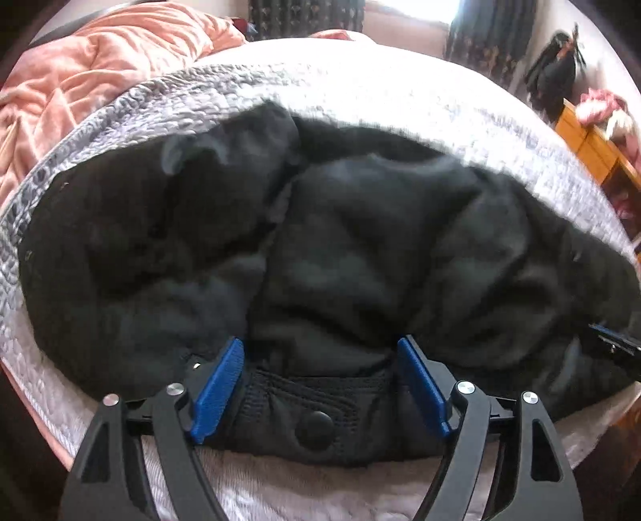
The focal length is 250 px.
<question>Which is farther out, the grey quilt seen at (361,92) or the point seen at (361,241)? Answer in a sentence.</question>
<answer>Checking the grey quilt seen at (361,92) against the point seen at (361,241), the farther from the camera turns out to be the grey quilt.</answer>
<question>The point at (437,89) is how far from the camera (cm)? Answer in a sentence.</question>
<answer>In camera coordinates, the point at (437,89) has a depth of 39.1 centimetres.</answer>
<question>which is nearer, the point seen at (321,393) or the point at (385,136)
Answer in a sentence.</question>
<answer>Weighing the point seen at (321,393) against the point at (385,136) for camera distance, the nearer is the point seen at (321,393).</answer>
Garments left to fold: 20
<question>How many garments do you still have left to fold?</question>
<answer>I have 20 garments left to fold.</answer>
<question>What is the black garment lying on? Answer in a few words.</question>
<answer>A silvery quilted cover</answer>
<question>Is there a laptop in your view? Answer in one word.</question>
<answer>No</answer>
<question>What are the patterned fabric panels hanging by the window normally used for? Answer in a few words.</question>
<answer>Covering the window</answer>
